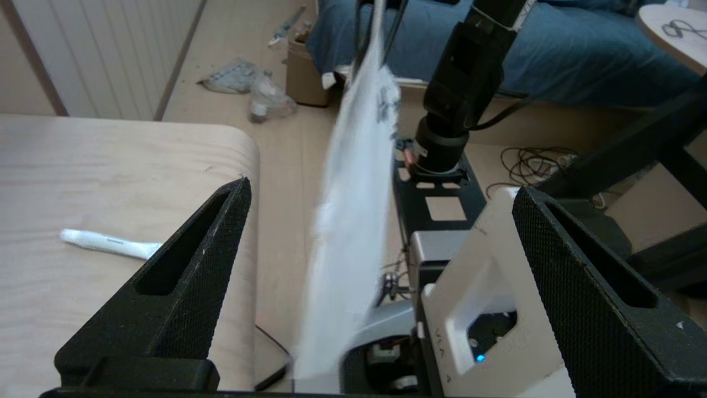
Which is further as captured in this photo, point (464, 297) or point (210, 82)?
point (210, 82)

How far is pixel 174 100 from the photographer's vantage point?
1.54 m

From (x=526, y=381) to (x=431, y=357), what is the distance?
20.2 cm

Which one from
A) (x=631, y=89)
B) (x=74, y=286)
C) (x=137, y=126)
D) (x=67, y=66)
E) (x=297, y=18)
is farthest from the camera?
(x=297, y=18)

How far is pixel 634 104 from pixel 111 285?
75.53 inches

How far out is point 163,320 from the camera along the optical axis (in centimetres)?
7.0

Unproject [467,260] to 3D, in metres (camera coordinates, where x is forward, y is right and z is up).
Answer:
(0.359, 0.113, -0.056)

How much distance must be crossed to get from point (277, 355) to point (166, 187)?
30.04 inches

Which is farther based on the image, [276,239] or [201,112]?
[201,112]

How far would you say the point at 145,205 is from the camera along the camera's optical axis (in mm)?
303

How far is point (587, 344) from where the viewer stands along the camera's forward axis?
8.2cm

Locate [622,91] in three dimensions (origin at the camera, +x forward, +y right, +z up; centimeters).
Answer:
(146.6, 110.3, 46.4)

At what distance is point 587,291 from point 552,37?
1.52m

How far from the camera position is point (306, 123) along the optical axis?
1.59m

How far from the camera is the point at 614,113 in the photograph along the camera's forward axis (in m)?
1.66

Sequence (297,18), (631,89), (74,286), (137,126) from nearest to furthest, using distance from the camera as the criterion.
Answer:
1. (74,286)
2. (137,126)
3. (631,89)
4. (297,18)

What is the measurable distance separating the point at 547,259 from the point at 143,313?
0.331ft

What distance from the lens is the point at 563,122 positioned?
1.66 meters

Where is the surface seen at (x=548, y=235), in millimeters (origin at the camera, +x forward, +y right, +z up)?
(101, 55, -9)

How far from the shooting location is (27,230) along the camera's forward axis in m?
0.27

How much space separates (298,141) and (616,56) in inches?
50.27

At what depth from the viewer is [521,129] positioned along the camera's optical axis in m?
1.67
